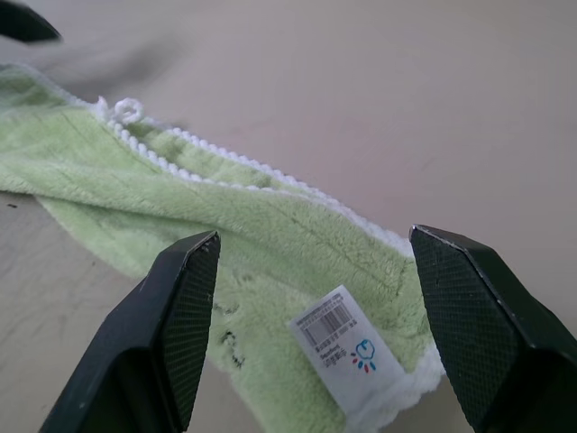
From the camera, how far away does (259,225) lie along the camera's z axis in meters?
0.169

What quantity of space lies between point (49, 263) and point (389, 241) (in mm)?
180

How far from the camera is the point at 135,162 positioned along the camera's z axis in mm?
210

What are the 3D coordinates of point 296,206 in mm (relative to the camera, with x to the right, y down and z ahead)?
(6, -5, 174)

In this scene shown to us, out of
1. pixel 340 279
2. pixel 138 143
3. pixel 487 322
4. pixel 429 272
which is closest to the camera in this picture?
pixel 487 322

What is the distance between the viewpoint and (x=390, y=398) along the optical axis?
0.128m

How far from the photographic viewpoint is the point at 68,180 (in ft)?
0.647

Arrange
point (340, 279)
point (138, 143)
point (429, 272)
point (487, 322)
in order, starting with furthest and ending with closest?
1. point (138, 143)
2. point (340, 279)
3. point (429, 272)
4. point (487, 322)

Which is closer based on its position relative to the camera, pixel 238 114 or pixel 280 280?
pixel 280 280

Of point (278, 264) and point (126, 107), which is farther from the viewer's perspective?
point (126, 107)

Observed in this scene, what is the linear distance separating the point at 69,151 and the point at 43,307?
98mm

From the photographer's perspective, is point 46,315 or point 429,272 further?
point 46,315

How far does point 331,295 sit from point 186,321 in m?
0.089

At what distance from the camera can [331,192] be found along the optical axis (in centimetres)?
20.2

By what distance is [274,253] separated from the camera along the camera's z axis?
16.6 cm

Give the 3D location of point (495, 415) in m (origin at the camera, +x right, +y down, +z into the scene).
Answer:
(0.039, 0.037, 0.065)

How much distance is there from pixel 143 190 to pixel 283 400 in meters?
0.122

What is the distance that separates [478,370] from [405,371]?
71 mm

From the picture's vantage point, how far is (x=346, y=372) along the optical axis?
0.135 meters

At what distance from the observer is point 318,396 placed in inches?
5.27

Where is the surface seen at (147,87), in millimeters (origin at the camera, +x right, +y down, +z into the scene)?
(-106, -100, 276)

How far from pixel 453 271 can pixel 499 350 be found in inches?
0.79

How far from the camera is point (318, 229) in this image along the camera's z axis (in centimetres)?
16.5
